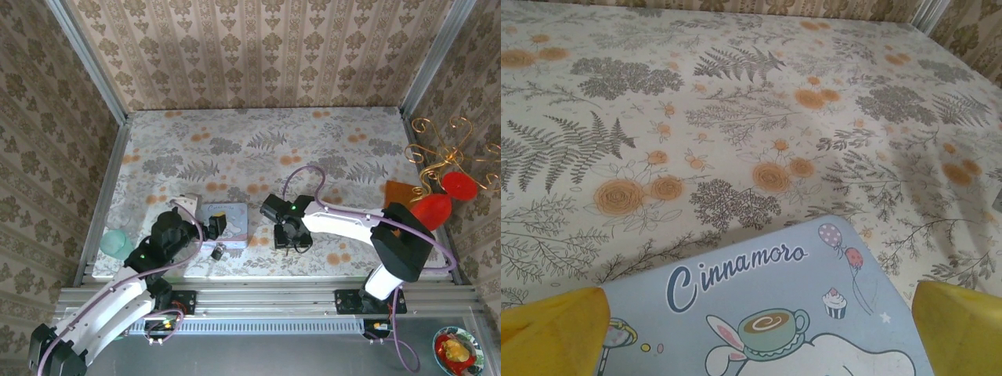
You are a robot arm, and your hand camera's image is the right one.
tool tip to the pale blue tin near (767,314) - 6.8 centimeters
